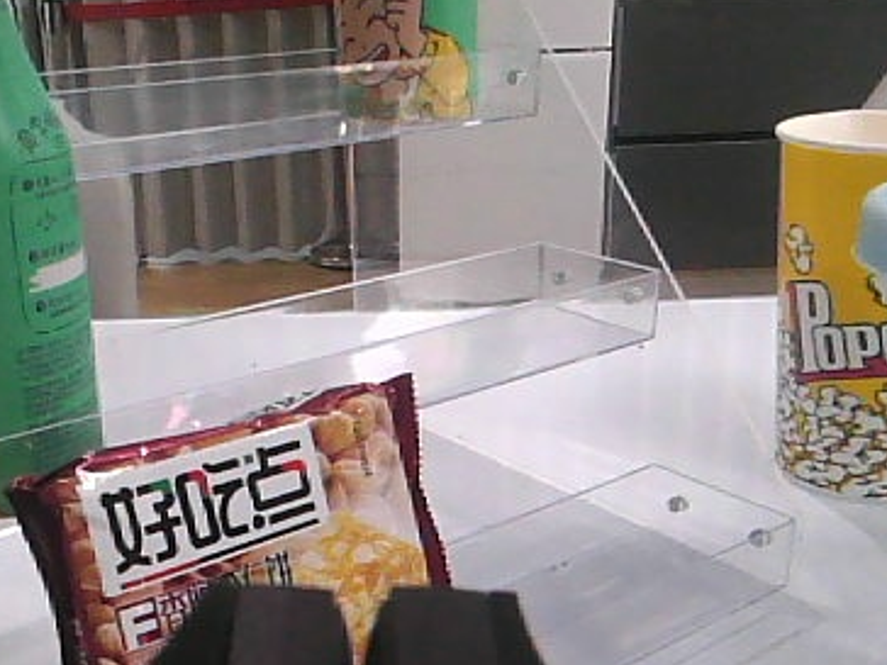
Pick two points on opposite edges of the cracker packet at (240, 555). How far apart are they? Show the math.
Real span ~ 13.0 cm
Opposite edges: (51, 606), (425, 506)
Apparent span = sqrt((425 - 51)**2 + (606 - 506)**2) = 387 px
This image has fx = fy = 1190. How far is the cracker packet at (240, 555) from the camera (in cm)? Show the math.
Distance = focal length * real span / apparent span = 1190 * 13.0 / 387 = 40.0 cm
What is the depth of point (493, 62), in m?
0.53
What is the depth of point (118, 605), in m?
0.35
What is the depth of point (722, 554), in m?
0.55
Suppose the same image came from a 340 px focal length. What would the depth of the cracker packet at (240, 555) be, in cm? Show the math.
Distance = focal length * real span / apparent span = 340 * 13.0 / 387 = 11.4 cm
